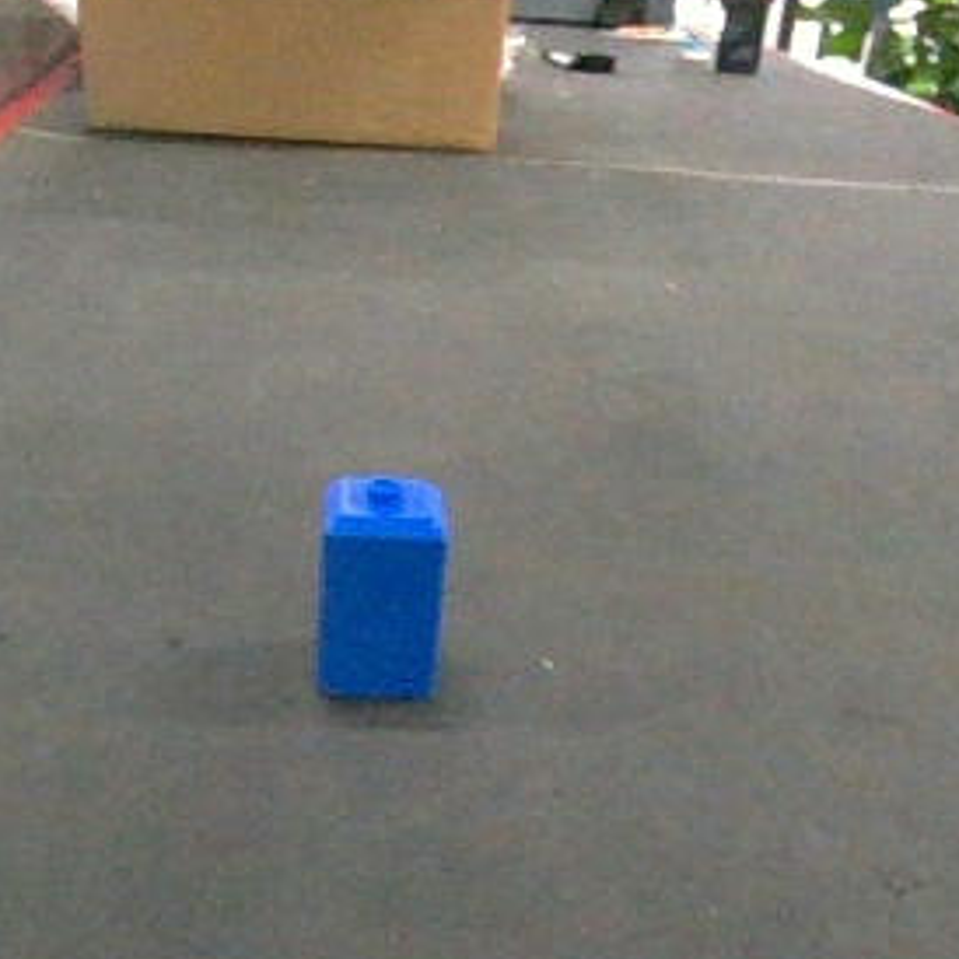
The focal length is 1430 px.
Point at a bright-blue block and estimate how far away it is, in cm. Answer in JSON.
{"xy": [376, 603], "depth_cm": 52.6}
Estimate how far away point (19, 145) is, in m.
1.505
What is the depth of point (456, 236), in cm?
124.1
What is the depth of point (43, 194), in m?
1.302
